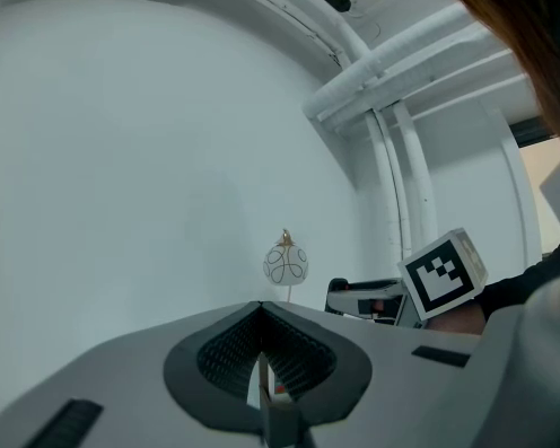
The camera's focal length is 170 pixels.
Question: Is it pixel (245, 72) or pixel (169, 217) that's closer to the camera? Reply in plain English.
Answer: Pixel (169, 217), I think.

Question: The lamp at pixel (286, 263) closer than 40 in to the lens? Reply YES or NO.
Answer: YES

Question: Would you say pixel (247, 201) lies more than 10 in from where the camera is? Reply YES or NO.
Answer: YES

Question: I'm wondering how far the lamp at pixel (286, 263) is from pixel (169, 217). [inches] Reply in plain English.
Answer: approx 15.1 in

